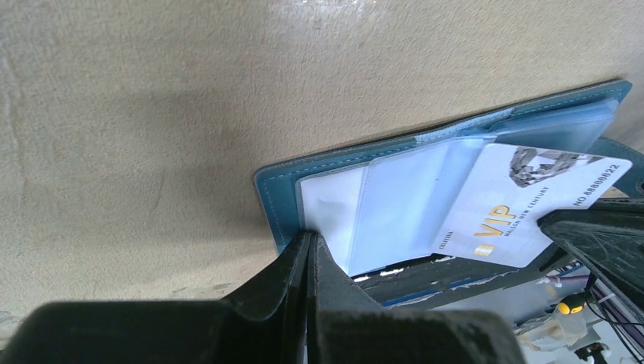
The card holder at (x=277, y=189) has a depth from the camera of 0.12 metres.
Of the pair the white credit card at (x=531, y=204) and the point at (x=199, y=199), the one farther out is the white credit card at (x=531, y=204).
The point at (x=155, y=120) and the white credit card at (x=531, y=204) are 0.15 metres apart.
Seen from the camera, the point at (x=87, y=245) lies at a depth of 0.11 metres.
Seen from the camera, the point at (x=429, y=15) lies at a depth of 0.09 metres.
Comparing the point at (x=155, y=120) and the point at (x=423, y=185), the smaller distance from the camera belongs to the point at (x=155, y=120).
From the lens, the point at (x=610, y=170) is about 0.12 metres away.
